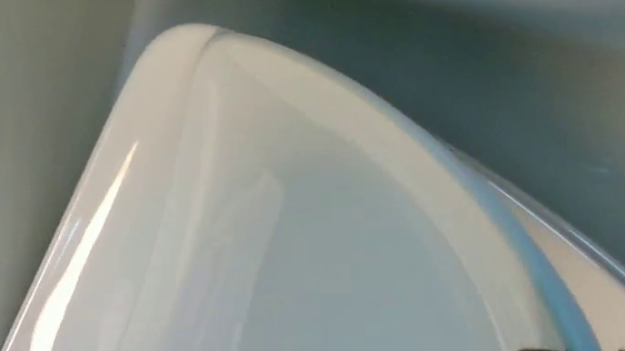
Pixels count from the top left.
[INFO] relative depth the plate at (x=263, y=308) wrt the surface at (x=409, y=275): 36 mm
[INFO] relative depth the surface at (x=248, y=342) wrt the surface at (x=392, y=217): 39 mm
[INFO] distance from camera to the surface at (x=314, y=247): 261 mm
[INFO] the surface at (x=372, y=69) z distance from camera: 281 mm
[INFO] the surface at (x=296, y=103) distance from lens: 255 mm
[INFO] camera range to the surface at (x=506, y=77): 257 mm
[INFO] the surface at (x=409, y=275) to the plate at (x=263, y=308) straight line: 59 mm
